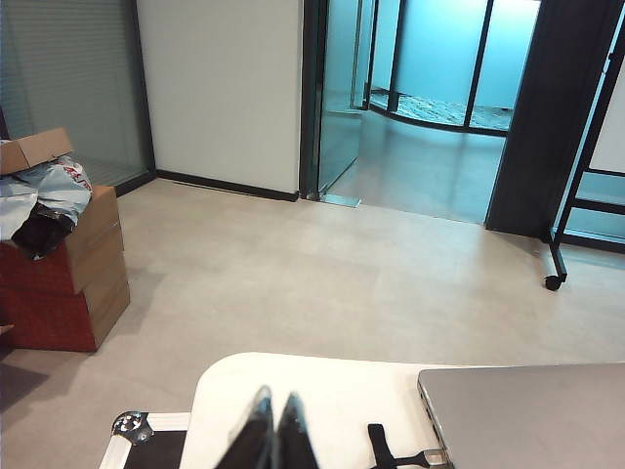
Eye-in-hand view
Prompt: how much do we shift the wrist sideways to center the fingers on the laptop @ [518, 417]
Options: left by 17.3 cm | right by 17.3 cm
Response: right by 17.3 cm

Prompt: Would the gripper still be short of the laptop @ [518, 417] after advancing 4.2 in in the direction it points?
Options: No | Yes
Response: Yes

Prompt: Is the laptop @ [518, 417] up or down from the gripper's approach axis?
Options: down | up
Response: down

